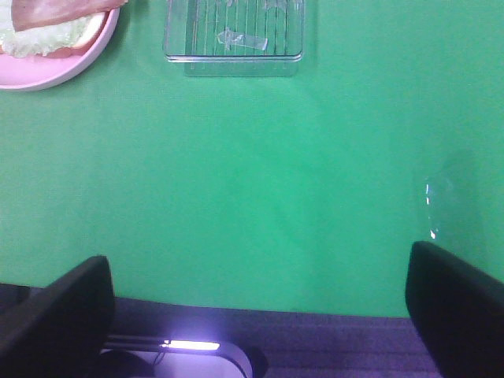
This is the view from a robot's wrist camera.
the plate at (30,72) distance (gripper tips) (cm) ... 38
